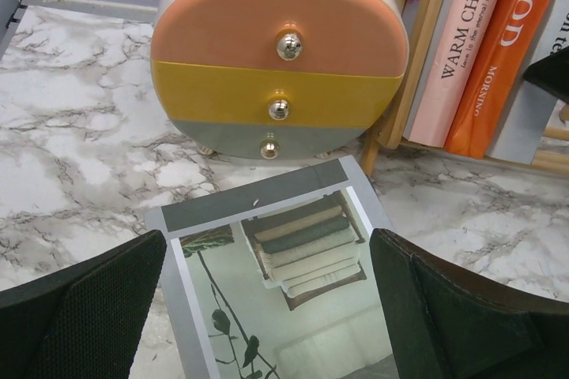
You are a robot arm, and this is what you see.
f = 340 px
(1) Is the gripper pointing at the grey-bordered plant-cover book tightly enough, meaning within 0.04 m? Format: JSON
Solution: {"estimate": false}
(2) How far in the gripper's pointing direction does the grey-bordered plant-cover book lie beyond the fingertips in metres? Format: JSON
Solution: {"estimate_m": 0.012}
